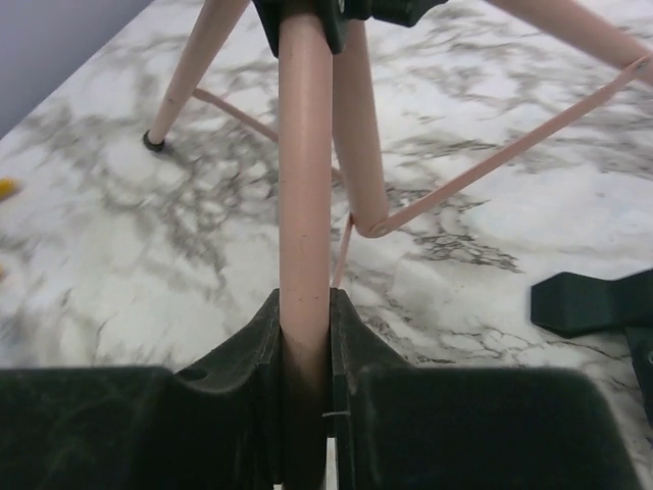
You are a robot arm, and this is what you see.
- Depth-wise, which is further back, the spot at pixel (483, 181) or the spot at pixel (622, 241)? Tell me briefly.
- The spot at pixel (483, 181) is deeper.
- Say the depth of the spot at pixel (69, 173). Round it. Tell me briefly.
- Depth: 40 cm.
- I'd like the distance from the camera to the spot at pixel (441, 157). Round it. Tell me briefly.
- Roughly 31 cm from the viewpoint.
- For this image, determine the depth of the spot at pixel (199, 307). Round it. Tell me briefly.
- About 29 cm from the camera.
- I'm trying to figure out how much farther back the spot at pixel (87, 217) is than the spot at pixel (238, 356). Any idea? Round it. Tell me briefly.
- The spot at pixel (87, 217) sits 28 cm further back.
- Please compute the straight-line distance between the spot at pixel (483, 181) and the spot at pixel (69, 173). Round it. Tell me briefly.
- About 40 cm, straight-line.
- What is the true 3D distance from the spot at pixel (199, 307) to the spot at pixel (441, 157)? Round it. Tell me briefly.
- About 22 cm apart.
